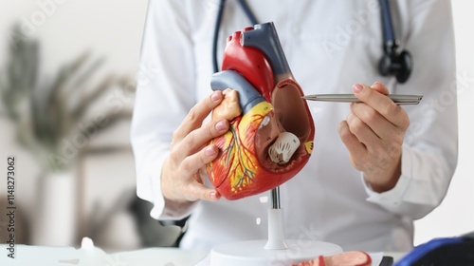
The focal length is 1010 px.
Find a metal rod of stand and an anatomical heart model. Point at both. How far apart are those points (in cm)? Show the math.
Metal rod of stand: at (276, 223), depth ≈ 117.6 cm
Anatomical heart model: at (258, 116), depth ≈ 110.5 cm
Difference in the image plane ≈ 12.6 cm
Depth difference = 117.6 − 110.5 = 7.1 cm
Distance = √(difference in the image plane² + depth difference²) = √(12.6² + 7.1²) = 14.5 cm
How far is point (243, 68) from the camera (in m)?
1.15
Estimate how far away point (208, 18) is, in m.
1.41
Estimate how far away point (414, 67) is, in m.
1.41
